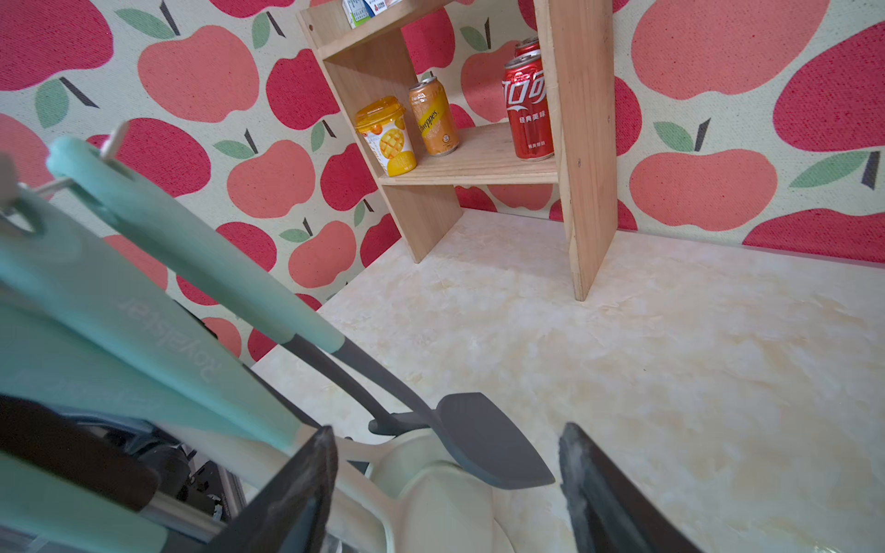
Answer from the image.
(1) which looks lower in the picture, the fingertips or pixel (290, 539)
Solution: Pixel (290, 539).
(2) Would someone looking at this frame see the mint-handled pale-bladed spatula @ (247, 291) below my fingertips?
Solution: No.
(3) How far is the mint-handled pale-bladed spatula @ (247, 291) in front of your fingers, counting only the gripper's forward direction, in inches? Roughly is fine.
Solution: Roughly 2 in.
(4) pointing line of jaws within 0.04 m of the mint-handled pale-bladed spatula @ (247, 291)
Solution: No
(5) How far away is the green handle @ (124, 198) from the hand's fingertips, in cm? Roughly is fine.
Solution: roughly 12 cm
